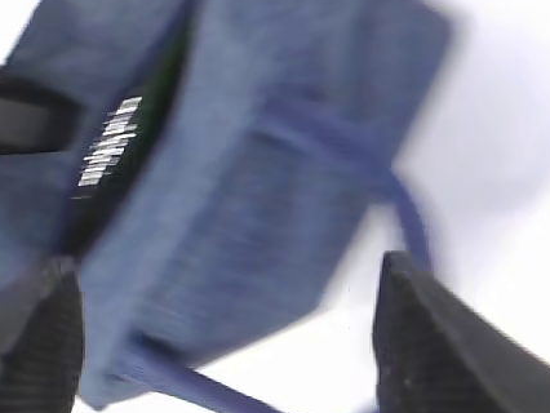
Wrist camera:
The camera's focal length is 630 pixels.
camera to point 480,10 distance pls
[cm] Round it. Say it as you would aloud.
twenty-nine centimetres
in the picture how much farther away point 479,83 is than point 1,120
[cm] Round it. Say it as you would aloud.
seven centimetres
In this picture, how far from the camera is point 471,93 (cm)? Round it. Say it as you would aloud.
thirty centimetres
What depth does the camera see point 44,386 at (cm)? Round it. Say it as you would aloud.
ten centimetres
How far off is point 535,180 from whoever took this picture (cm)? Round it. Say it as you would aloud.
twenty-nine centimetres
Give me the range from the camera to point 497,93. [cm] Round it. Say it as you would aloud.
twenty-nine centimetres
